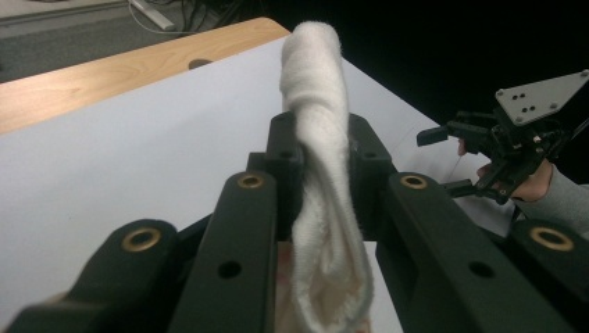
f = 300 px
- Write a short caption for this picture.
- A black gripper holds a folded white cloth above a pale tabletop.
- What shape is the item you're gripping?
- It is a long, narrow bundle with a rounded top and a looped fold at the bottom.
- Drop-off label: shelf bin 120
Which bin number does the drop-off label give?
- Bin 120
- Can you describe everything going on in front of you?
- My black gripper fingers are pinching a folded white cloth over a white surface with a wooden edge behind it. On the right, a hand is holding another black gripper-like device with a light metal plate on it. The background on the upper right is very dark.
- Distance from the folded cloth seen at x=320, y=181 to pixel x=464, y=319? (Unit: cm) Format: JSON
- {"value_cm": 5.5}
